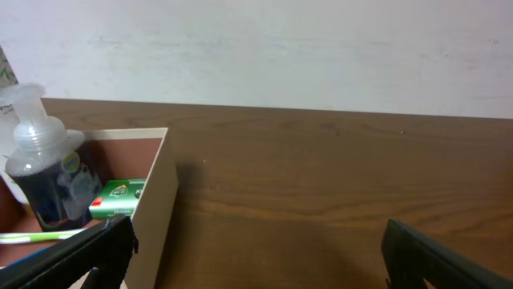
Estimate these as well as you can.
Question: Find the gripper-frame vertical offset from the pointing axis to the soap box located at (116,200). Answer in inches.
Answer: 4.6 down

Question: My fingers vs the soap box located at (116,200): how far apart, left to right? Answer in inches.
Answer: 6.4 to the left

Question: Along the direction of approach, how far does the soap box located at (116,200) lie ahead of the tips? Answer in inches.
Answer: 6.9

